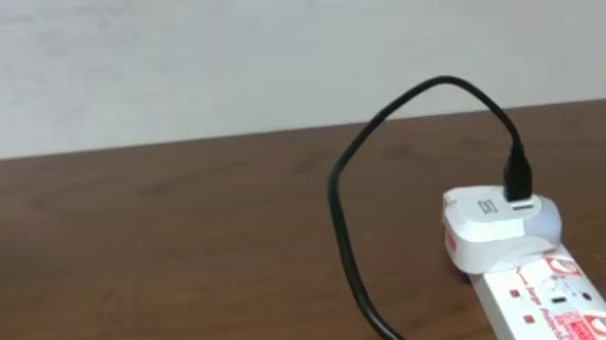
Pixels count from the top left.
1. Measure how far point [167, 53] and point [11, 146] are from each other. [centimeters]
Around 19.6 centimeters.
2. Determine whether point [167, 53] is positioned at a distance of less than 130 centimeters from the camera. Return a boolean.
True
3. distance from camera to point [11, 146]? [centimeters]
Around 63.6 centimeters.
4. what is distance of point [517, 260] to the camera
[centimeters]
Around 33.4 centimeters.
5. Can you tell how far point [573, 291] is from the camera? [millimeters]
Around 310 millimeters.
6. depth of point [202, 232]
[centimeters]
Around 47.1 centimeters.
